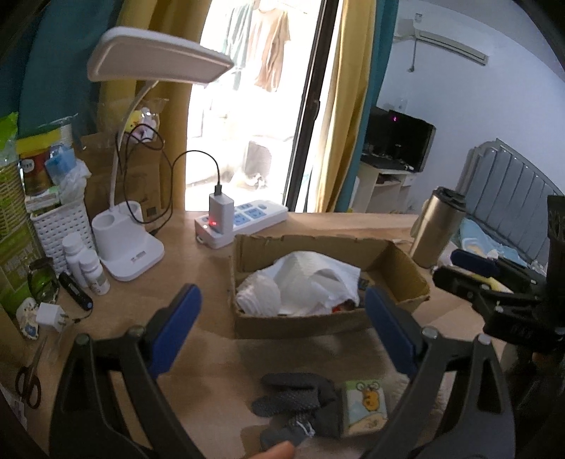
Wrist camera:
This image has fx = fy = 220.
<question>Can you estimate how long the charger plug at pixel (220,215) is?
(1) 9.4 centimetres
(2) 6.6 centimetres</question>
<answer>(2)</answer>
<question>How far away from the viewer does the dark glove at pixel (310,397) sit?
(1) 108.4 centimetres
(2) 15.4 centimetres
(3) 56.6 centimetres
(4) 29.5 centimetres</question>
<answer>(2)</answer>
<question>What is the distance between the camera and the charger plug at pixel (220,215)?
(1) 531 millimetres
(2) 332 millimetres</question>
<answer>(2)</answer>
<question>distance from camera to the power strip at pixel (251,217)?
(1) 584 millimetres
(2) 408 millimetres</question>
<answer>(2)</answer>
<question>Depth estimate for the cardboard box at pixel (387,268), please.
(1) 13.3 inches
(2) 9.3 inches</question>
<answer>(1)</answer>
